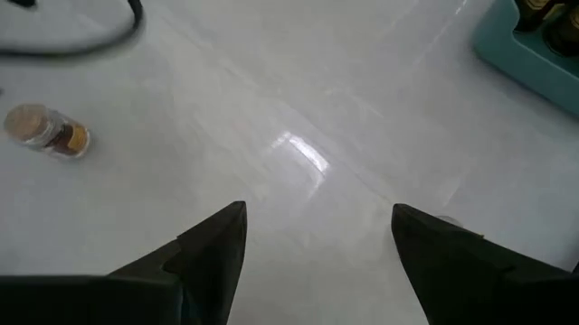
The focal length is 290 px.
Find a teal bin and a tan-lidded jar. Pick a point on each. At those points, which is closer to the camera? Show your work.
Teal bin: at (517, 52), depth ≈ 29.1 cm
Tan-lidded jar: at (39, 127), depth ≈ 25.3 cm
Comparison: 25.3 < 29.1
Closer to the camera: tan-lidded jar
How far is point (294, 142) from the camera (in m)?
0.31
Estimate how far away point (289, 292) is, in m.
0.27
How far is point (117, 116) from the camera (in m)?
0.31
